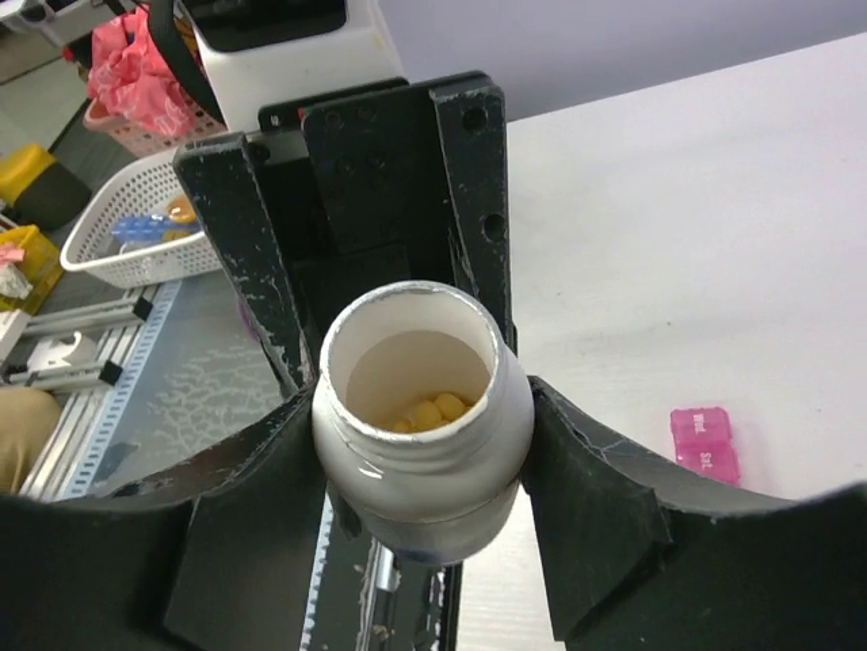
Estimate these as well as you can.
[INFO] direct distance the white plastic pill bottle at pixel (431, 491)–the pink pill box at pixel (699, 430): 34.2 centimetres
